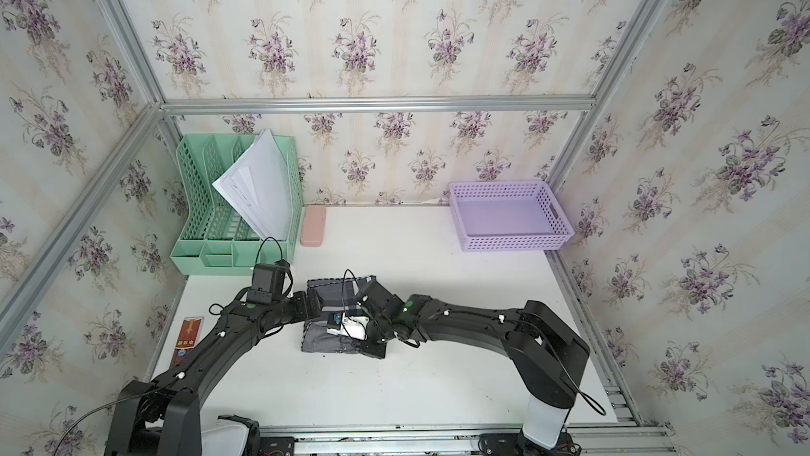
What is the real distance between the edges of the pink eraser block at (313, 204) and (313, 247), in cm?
17.9
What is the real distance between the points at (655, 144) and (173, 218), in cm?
130.1
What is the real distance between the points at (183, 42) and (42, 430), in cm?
86.8
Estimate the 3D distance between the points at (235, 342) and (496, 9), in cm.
91.6
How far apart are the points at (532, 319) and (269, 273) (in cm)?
46.8
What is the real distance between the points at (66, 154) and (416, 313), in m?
0.743
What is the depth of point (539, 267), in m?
1.079
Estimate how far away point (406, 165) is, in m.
1.161
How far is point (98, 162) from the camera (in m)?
0.765
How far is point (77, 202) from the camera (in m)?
0.694
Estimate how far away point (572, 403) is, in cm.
46.7
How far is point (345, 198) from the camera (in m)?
1.254
